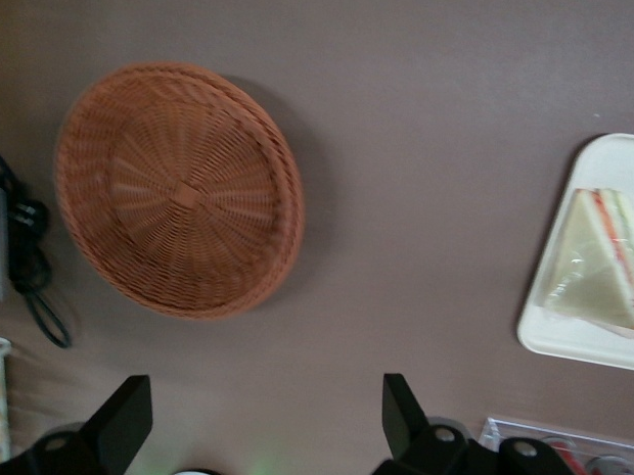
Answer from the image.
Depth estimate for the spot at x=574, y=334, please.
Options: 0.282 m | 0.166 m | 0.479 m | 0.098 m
0.479 m
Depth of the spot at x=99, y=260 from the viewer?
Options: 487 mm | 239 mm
487 mm
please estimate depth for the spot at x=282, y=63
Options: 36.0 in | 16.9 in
16.9 in
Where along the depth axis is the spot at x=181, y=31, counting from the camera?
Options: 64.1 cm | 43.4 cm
43.4 cm
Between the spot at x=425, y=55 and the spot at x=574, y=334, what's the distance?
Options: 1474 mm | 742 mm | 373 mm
373 mm
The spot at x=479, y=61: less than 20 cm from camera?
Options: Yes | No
No
